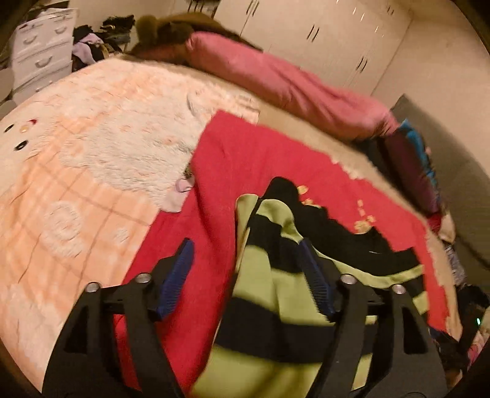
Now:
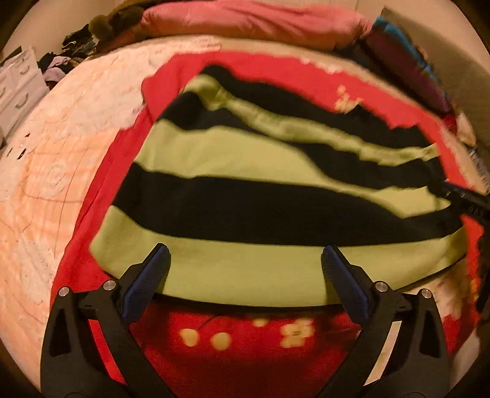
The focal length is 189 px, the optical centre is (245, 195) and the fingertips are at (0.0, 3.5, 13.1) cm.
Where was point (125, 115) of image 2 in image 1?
[163, 183]
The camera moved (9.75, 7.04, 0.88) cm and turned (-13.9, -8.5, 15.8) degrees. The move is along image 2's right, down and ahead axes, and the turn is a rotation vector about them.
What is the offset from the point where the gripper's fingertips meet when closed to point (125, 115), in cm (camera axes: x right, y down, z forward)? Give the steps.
Match in image 1: (163, 183)
Lens distortion: too large to triangulate
Depth ≈ 21.5 cm
Right of the camera ≈ -17.3 cm
Down from the camera ≈ -11.5 cm
Offset = (right, down, depth) - fingertips = (-17.3, -11.5, 21.5) - (0.0, 3.5, 13.1) = (-17.3, -15.0, 8.4) cm
Between the fingers? no
